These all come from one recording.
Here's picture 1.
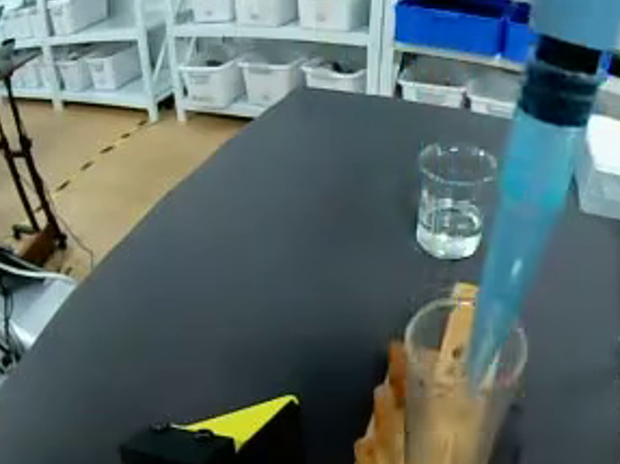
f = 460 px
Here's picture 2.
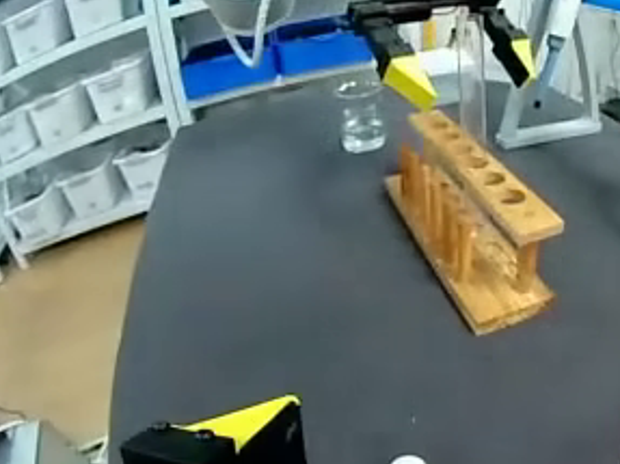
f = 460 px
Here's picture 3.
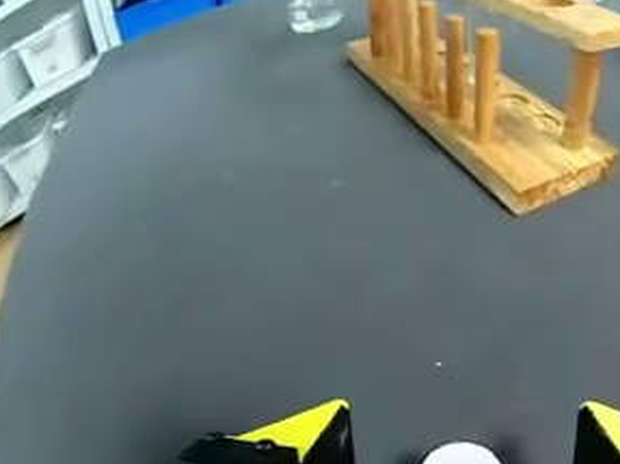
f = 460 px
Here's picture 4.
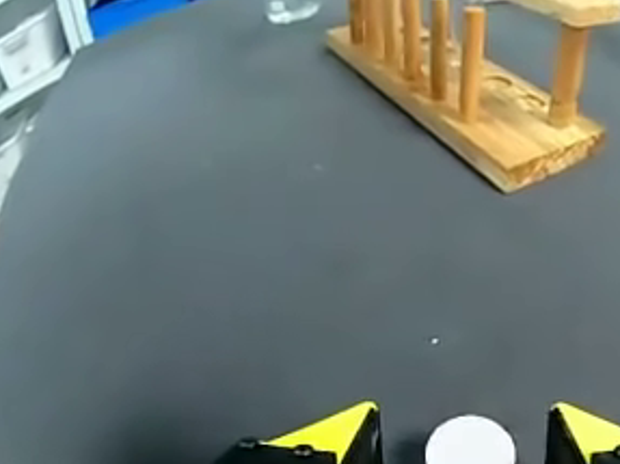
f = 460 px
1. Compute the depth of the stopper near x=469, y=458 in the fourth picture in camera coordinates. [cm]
Approximately 9.2 centimetres
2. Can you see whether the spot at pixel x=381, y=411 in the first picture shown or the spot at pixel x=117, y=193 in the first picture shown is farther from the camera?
The spot at pixel x=117, y=193 in the first picture shown
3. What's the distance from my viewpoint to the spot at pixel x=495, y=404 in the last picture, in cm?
Approximately 12.4 centimetres
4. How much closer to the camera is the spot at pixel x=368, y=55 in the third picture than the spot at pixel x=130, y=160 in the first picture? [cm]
188.5 centimetres
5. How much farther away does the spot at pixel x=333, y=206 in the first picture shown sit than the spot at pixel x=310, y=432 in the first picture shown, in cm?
Approximately 18.7 centimetres
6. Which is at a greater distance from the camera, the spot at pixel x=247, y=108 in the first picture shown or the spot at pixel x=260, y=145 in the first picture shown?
The spot at pixel x=247, y=108 in the first picture shown
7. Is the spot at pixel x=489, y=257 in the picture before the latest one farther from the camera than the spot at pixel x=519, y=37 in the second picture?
No
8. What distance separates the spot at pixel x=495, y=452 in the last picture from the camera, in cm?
Approximately 9.1 centimetres
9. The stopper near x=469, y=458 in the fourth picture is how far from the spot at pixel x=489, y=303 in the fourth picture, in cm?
Approximately 7.2 centimetres
